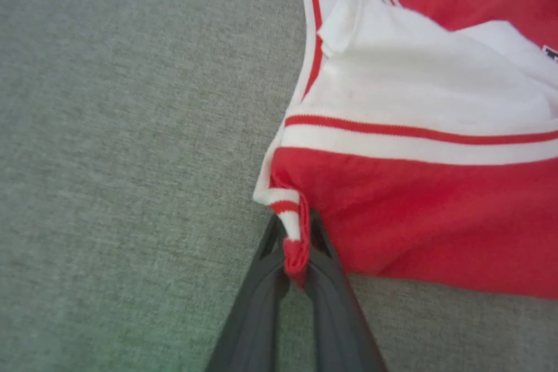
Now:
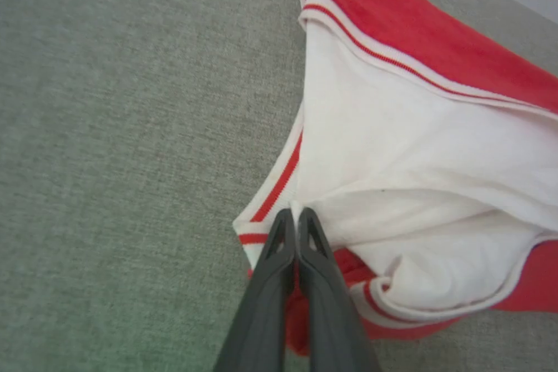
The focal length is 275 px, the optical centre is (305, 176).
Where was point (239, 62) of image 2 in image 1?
[174, 284]
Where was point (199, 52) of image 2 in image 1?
[120, 273]
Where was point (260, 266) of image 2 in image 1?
on the gripper
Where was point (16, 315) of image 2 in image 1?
out of view
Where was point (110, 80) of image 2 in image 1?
[6, 334]
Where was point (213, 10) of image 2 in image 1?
[147, 185]
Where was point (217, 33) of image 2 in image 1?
[149, 231]
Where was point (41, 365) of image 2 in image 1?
out of view
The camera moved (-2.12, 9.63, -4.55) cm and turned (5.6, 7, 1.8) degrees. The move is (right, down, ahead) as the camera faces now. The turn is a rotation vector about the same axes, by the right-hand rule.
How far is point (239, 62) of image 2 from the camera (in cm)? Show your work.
In image 1: (174, 284)
Lens distortion: small
With the camera's turn undone = (174, 284) rotated by (-5.6, -7, -1.8) degrees = (127, 331)
Disparity in y = 331 - 62 = 269 px
Pixels from centre = 331 - 176 = 155 px
Depth = (focal length * move down - pixels from centre * move ahead) / disparity = (275 * 9.63 - 155 * (-4.55)) / 269 = (2648.25 - (-705.25)) / 269 = 3353.5 / 269 = 12.5 cm
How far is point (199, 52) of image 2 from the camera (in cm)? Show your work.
In image 1: (120, 273)
Lens distortion: small
With the camera's turn undone = (120, 273) rotated by (-5.6, -7, -1.8) degrees = (61, 323)
Disparity in y = 323 - 52 = 271 px
Pixels from centre = 323 - 176 = 147 px
Depth = (focal length * move down - pixels from centre * move ahead) / disparity = (275 * 9.63 - 147 * (-4.55)) / 271 = (2648.25 - (-668.85)) / 271 = 3317.1 / 271 = 12.2 cm
